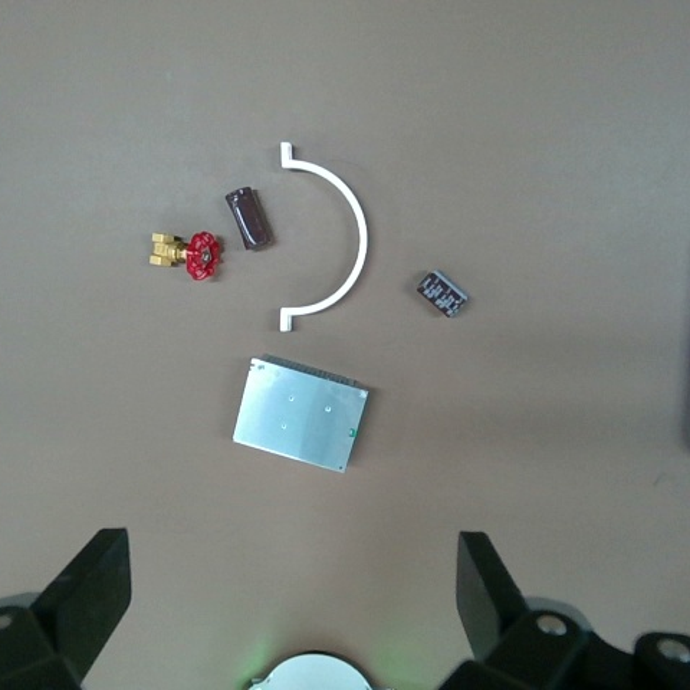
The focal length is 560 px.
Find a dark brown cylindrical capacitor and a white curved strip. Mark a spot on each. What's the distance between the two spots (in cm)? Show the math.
Dark brown cylindrical capacitor: at (242, 200), depth ~ 58.4 cm
White curved strip: at (289, 164), depth ~ 58.2 cm
Offset in the image plane ~ 6.2 cm
Depth offset = 58.4 - 58.2 = 0.2 cm
Straight-line distance = sqrt(offset in the image plane**2 + depth offset**2) = sqrt(6.2**2 + 0.2**2) = 6.2 cm
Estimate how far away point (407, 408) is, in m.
0.63
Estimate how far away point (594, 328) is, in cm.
60.0
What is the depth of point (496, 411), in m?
0.62
